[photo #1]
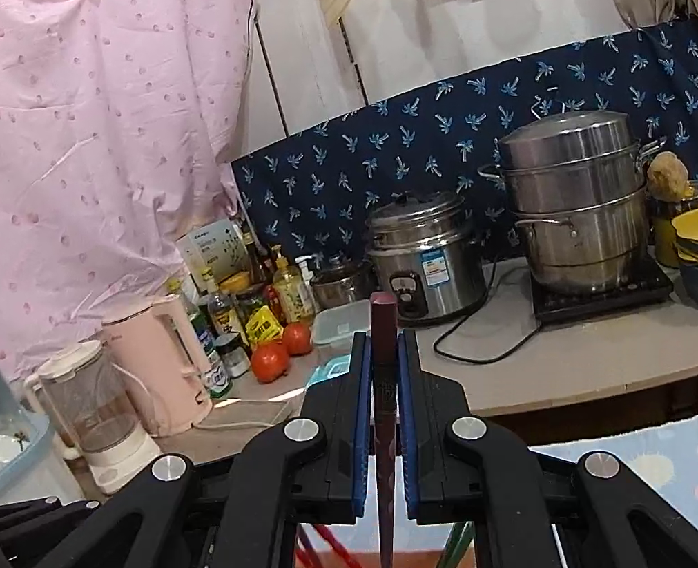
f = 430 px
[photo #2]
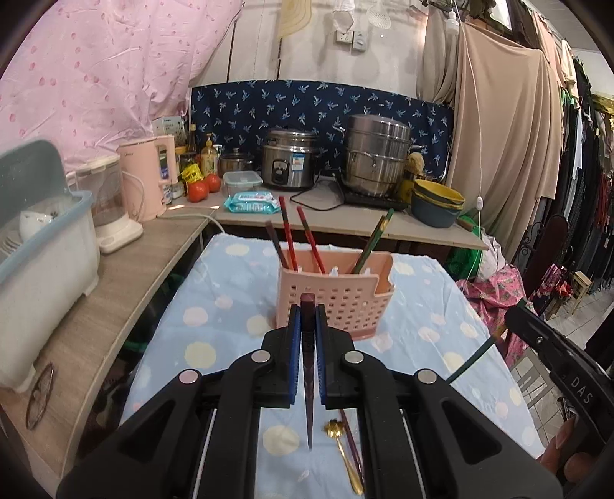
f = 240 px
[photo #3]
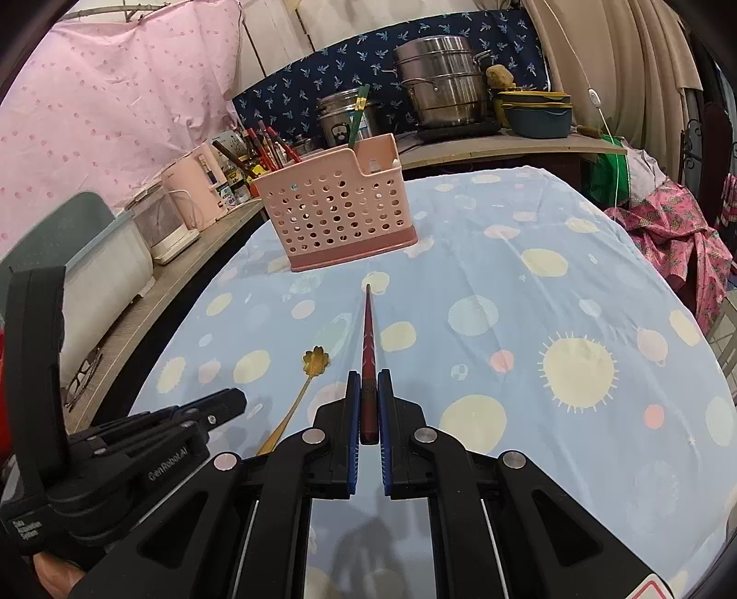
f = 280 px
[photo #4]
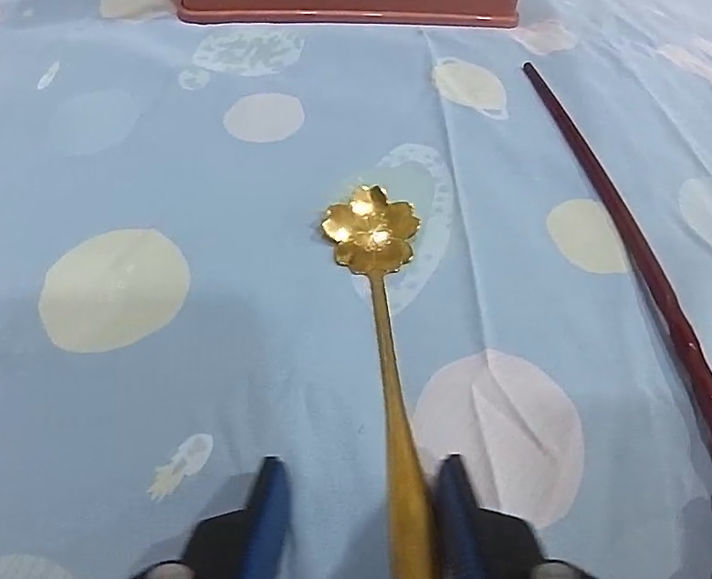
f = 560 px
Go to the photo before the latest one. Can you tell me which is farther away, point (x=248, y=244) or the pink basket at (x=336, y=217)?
Probably point (x=248, y=244).
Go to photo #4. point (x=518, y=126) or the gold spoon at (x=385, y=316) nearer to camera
The gold spoon at (x=385, y=316) is closest.
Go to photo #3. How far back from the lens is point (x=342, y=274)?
Roughly 35.9 centimeters.
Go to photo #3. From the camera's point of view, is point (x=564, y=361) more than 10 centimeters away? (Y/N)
Y
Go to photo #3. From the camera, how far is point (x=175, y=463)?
Estimated at 8.4 centimeters.
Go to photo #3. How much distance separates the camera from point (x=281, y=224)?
About 36.3 centimeters.
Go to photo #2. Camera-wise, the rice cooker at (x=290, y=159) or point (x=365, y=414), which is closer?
Point (x=365, y=414) is nearer.
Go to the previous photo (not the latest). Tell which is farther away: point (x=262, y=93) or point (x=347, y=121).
Point (x=262, y=93).
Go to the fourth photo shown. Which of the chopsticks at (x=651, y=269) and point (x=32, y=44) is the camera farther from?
That would be point (x=32, y=44).
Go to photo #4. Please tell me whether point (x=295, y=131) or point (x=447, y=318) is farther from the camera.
Point (x=295, y=131) is the more distant one.
